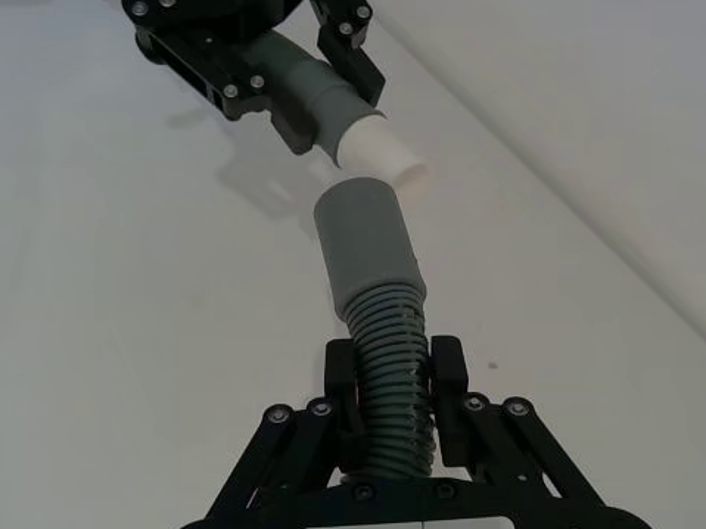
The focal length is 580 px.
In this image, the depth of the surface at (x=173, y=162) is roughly 39.2 centimeters.
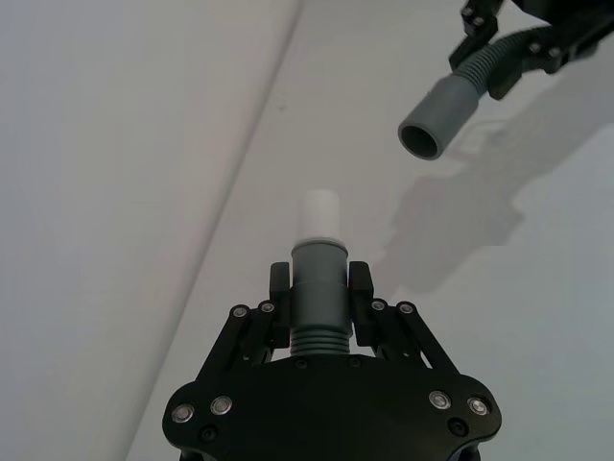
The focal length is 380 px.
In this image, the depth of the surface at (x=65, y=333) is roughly 24.6 centimeters.
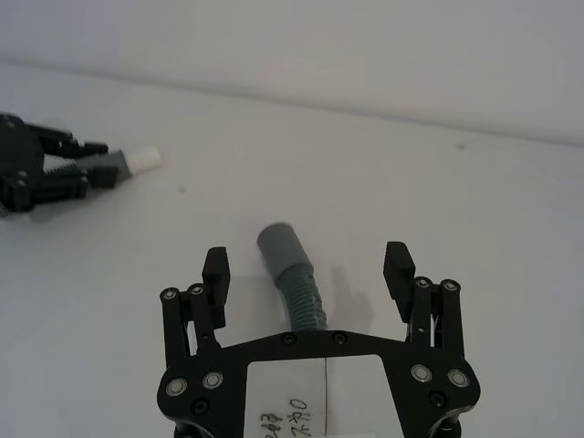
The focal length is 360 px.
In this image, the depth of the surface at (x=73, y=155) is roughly 29.0 centimeters.
